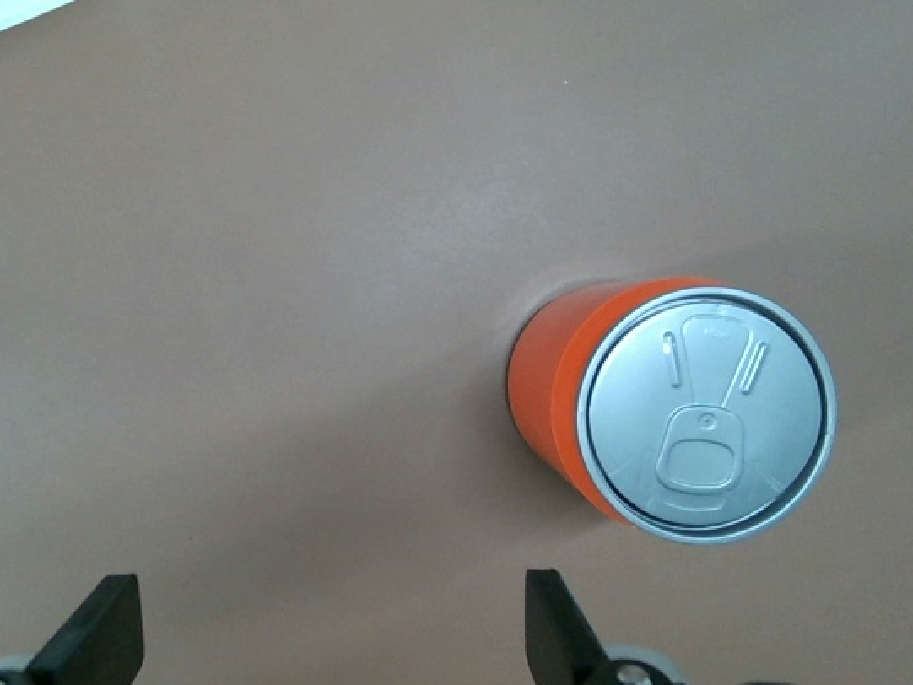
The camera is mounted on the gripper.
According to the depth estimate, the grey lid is 16.1 inches from the camera.
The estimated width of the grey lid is 6.3 inches.
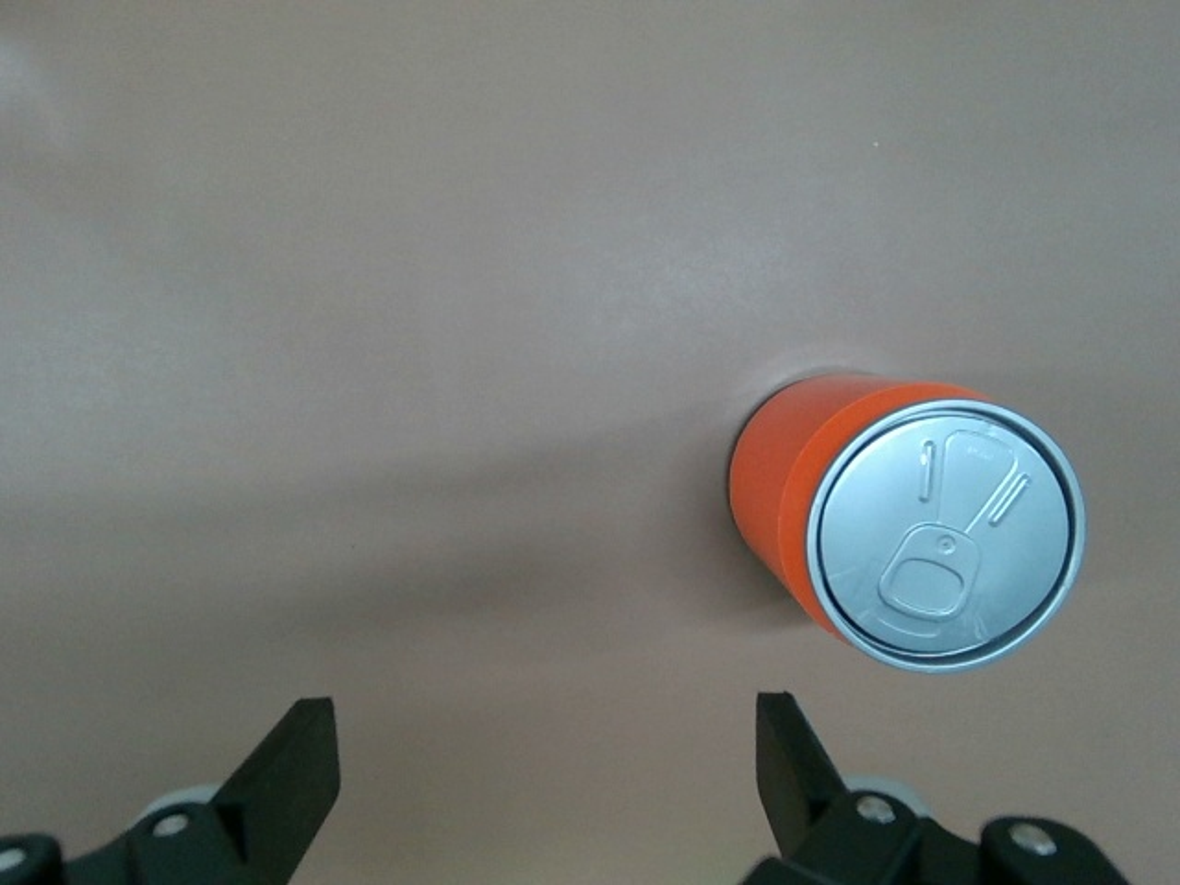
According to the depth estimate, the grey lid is 16.3 inches from the camera.
